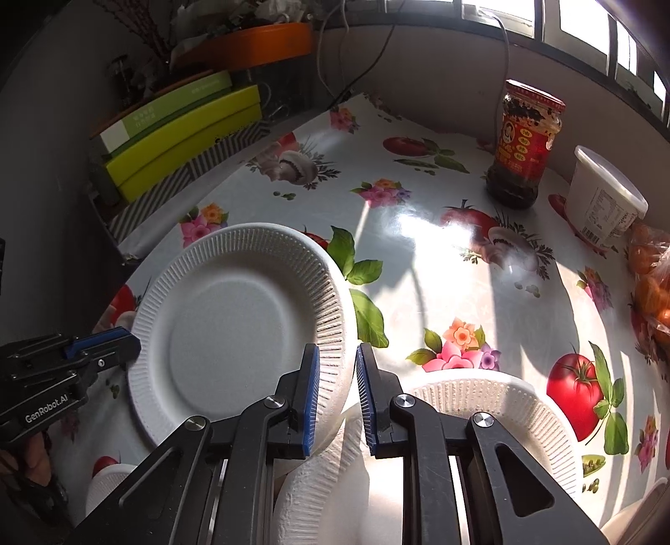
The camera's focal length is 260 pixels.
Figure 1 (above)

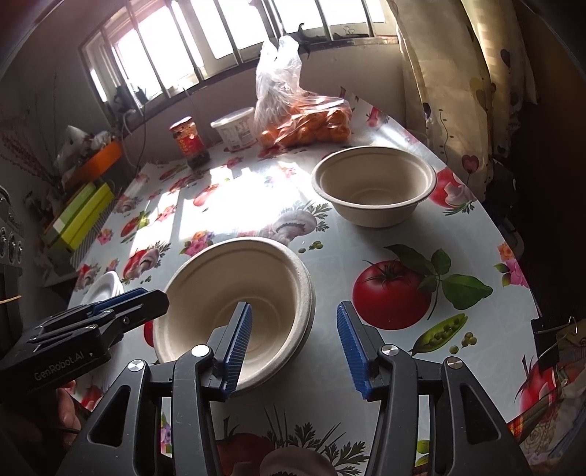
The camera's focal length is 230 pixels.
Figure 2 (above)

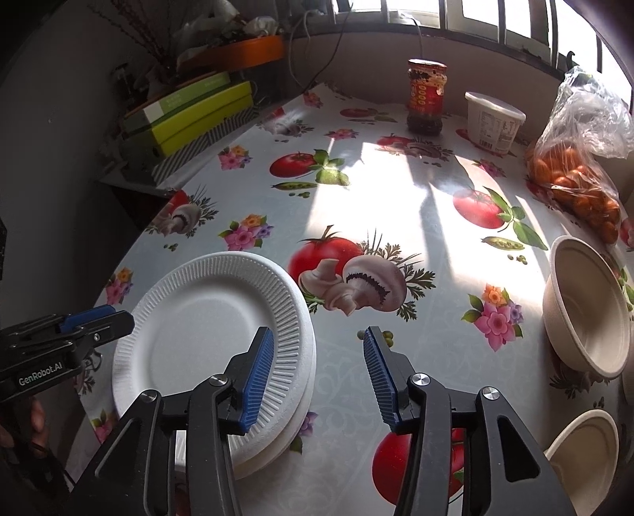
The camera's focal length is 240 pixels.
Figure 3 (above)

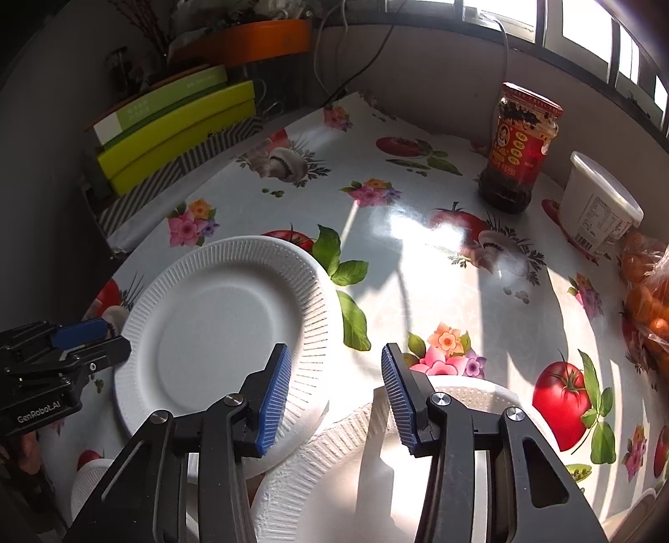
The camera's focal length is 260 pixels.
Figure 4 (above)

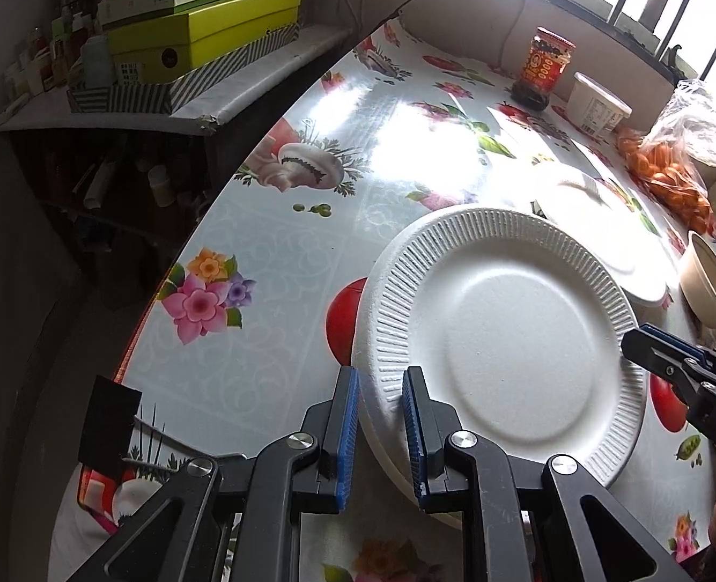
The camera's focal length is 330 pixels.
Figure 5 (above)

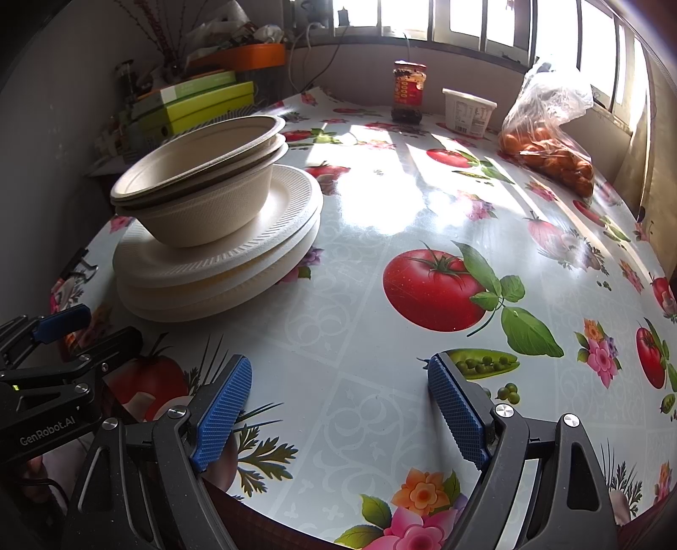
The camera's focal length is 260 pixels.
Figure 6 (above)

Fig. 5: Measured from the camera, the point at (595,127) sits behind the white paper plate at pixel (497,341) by twenty-four centimetres.
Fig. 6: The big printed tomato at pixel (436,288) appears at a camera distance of fifteen centimetres.
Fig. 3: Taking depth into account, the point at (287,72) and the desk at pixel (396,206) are fifty-eight centimetres apart.
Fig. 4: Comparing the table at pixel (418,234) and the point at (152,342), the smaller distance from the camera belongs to the point at (152,342).
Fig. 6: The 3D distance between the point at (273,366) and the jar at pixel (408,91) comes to fifty-two centimetres.
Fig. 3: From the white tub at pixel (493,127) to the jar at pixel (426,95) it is twelve centimetres.
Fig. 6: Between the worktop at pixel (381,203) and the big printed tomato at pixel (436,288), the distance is ten centimetres.
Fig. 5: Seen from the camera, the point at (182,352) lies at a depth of fifteen centimetres.
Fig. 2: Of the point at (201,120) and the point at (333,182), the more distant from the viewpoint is the point at (201,120).
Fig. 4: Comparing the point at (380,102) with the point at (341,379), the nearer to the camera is the point at (341,379).
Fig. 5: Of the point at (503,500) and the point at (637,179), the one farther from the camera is the point at (637,179).
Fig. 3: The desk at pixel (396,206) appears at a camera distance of twenty-four centimetres.
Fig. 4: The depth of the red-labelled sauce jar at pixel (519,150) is seventeen centimetres.
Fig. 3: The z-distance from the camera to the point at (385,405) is seven centimetres.
